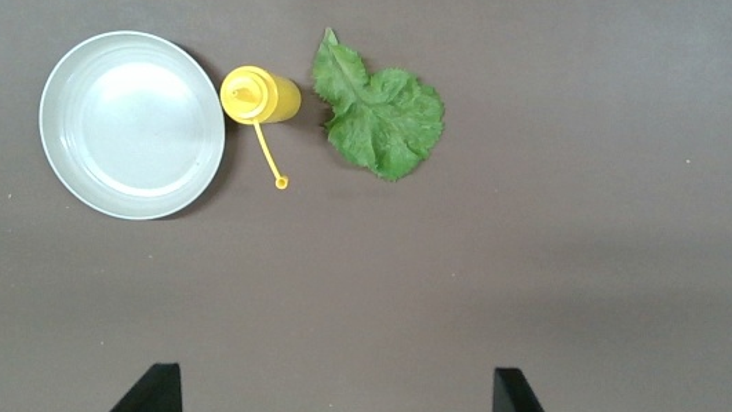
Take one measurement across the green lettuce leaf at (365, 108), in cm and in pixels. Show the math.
Actual span ≈ 14.4 cm
Endpoints: (315, 81), (433, 146)
Span in the image = √((433 - 315)² + (146 - 81)²) = 135 px
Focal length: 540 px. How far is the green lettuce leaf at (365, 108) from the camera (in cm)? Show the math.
Distance = focal length · actual span / span in the image = 540 · 14.4 / 135 = 57.6 cm
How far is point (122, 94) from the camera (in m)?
0.574
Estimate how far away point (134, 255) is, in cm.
60.8
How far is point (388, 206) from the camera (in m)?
0.593
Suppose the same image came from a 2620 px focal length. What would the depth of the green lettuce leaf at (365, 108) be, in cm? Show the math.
Distance = focal length · actual span / span in the image = 2620 · 14.4 / 135 = 279.5 cm
